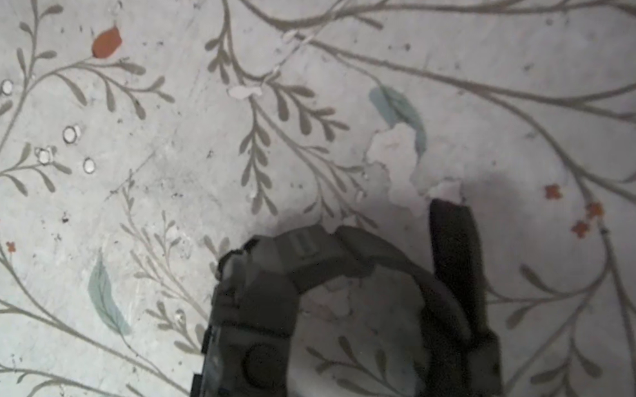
1. Please tell me whether the surface at (553, 95) or the watch at (243, 353) is farther from the camera.
surface at (553, 95)
2. I want to know how far the surface at (23, 87) is from the camera. Answer in millimetres. Number only.
128
3. From the camera, how far is the surface at (520, 208)? Answer in millimetres. Number only.
123
4. Estimate how far from the lens the surface at (374, 328) is. Answer in millimetres. Number only.
128
5. Estimate the distance from the camera to the surface at (283, 125). Answer in millimetres. Number only.
125
6. Let me know the depth of the surface at (86, 94). Answer in millimetres. Number only.
127
